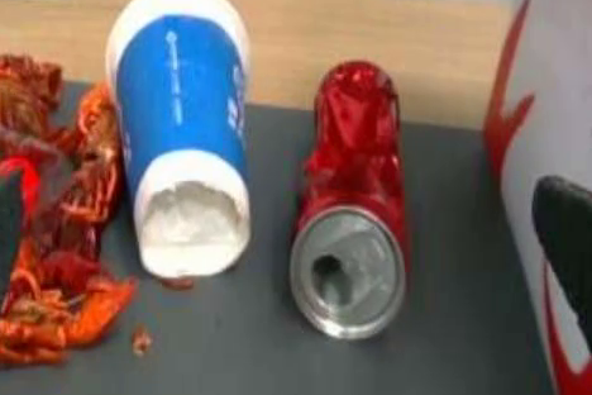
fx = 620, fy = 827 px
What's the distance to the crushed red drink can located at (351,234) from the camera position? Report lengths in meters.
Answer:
0.285 m
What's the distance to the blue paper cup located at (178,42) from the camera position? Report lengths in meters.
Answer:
0.344 m
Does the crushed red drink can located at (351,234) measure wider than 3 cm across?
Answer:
yep
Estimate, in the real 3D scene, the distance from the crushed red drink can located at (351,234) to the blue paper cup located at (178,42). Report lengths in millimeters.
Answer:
127 mm
